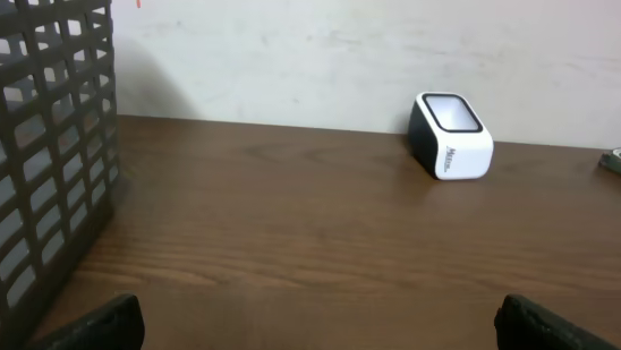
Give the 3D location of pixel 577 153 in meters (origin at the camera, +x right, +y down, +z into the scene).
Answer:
(0.476, -0.038, 0.644)

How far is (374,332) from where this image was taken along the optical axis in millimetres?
285

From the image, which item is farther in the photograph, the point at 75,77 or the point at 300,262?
the point at 300,262

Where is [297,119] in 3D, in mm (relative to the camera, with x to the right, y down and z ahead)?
(-21, -91, 609)

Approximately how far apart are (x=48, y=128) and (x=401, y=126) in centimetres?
50.2

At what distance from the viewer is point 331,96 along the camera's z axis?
0.590 meters

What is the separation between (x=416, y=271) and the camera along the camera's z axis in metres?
0.349

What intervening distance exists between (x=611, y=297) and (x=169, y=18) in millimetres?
624

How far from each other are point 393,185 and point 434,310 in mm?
203

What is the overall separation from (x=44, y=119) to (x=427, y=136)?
0.425 metres

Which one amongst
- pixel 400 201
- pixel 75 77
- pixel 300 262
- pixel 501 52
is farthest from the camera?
pixel 501 52

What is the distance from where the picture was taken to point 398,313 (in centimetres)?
30.4

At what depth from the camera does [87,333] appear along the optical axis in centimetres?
7.4

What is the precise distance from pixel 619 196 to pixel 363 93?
405 millimetres

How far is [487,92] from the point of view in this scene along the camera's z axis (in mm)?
597

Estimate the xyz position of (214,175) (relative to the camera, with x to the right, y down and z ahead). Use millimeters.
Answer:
(-120, 0, 466)

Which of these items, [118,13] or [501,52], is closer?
[118,13]

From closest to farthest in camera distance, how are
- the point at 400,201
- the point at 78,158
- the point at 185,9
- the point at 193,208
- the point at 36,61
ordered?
the point at 36,61 → the point at 78,158 → the point at 193,208 → the point at 400,201 → the point at 185,9

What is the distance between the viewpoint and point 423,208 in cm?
44.2

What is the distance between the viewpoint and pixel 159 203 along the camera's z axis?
0.404 meters

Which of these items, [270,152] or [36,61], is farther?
[270,152]

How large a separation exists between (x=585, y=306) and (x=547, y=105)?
400mm

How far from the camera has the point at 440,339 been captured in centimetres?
28.5
